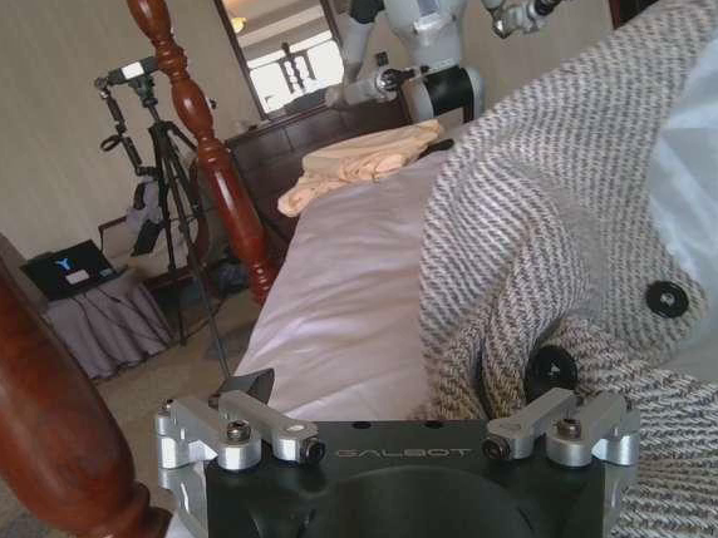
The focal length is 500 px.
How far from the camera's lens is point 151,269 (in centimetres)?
304.0

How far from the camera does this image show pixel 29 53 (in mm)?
3287

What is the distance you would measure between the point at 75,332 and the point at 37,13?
89.91 inches

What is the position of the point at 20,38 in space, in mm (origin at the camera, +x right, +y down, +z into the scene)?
(-2254, -1540, 3258)

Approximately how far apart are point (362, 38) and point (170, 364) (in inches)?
66.34

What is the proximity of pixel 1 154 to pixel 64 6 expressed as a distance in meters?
1.13

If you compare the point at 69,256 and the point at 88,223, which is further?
the point at 88,223

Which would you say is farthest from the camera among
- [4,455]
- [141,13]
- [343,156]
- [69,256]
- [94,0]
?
[94,0]

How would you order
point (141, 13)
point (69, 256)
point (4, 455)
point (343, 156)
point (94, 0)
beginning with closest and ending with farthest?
point (4, 455) → point (141, 13) → point (343, 156) → point (69, 256) → point (94, 0)

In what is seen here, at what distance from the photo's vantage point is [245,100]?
338.0cm

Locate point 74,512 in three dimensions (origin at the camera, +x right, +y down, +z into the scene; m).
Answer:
(-0.255, 0.219, 0.442)

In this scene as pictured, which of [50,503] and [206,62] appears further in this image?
[206,62]

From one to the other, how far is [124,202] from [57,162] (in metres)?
0.53

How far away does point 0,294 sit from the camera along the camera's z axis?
0.40m

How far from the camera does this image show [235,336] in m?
2.39

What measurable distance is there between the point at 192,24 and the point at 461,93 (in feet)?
7.39

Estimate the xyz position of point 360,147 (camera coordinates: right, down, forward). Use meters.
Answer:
(0.005, -0.341, 1.380)

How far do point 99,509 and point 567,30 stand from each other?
384.1 centimetres

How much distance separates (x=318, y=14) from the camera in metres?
3.24

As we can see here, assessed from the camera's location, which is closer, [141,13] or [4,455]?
[4,455]

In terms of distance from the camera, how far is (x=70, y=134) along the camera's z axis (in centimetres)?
345.6

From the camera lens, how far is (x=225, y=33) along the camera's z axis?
3.26 meters

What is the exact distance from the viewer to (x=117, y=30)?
3267 millimetres
